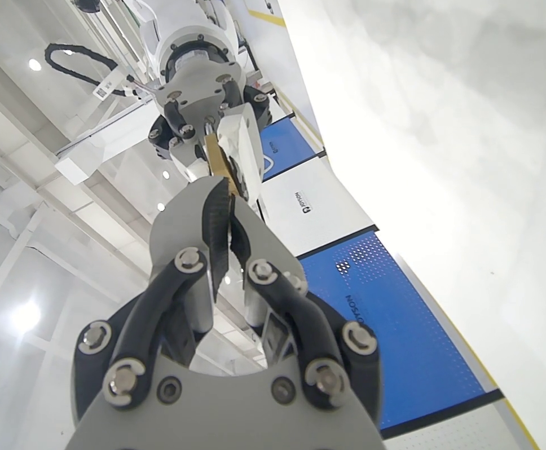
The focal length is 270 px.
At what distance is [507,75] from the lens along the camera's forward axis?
0.17 meters

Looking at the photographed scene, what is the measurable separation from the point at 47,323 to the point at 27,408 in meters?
0.86

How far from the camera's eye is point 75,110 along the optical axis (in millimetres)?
3774

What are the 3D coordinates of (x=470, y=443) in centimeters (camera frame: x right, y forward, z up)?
(111.1, 162.8, -122.7)

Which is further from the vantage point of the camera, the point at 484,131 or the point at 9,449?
the point at 9,449

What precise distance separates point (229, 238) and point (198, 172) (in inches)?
2.19

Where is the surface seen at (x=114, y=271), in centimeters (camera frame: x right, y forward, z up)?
(-249.5, 401.8, -75.2)

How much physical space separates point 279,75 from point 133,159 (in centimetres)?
299.1

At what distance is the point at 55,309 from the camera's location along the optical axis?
2.92 meters

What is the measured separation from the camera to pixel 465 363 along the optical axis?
6.209 feet

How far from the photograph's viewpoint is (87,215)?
3664 millimetres

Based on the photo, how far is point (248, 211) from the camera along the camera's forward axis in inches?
4.72

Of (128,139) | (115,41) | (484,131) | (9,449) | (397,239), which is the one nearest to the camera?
(484,131)

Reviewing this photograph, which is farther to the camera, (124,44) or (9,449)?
(124,44)

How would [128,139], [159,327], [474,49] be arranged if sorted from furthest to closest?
[128,139]
[474,49]
[159,327]

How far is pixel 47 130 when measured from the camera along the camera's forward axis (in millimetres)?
3326

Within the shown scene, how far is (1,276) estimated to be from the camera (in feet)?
7.85

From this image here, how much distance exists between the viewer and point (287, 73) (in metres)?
3.66

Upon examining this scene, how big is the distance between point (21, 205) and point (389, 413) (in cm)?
417.0

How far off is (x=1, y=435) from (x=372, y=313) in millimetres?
3690

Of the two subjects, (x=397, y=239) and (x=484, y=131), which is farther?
(x=397, y=239)

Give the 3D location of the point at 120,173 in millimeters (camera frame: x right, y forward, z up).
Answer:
(-2684, 4411, 892)

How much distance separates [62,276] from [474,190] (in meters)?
4.03
